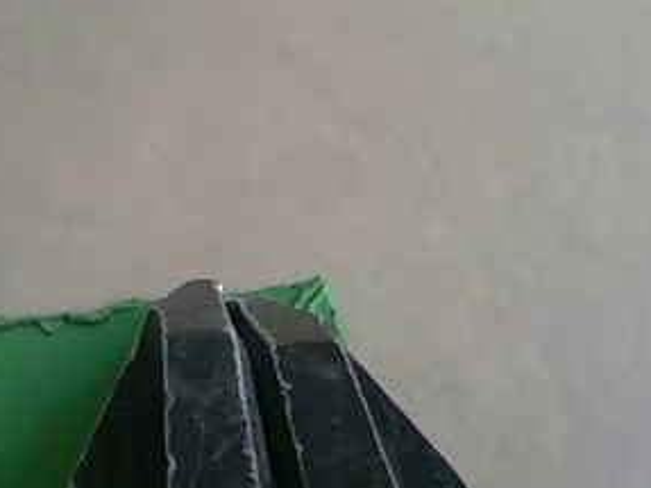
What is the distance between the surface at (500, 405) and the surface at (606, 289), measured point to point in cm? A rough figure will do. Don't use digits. Two centimetres
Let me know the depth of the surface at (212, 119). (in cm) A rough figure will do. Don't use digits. Twelve centimetres
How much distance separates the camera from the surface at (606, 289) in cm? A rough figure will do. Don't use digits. Twelve centimetres
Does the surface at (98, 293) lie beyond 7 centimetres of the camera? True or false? True
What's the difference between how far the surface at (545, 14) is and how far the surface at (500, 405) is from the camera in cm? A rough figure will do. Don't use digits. Three centimetres
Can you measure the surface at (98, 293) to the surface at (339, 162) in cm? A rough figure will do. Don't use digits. Four centimetres
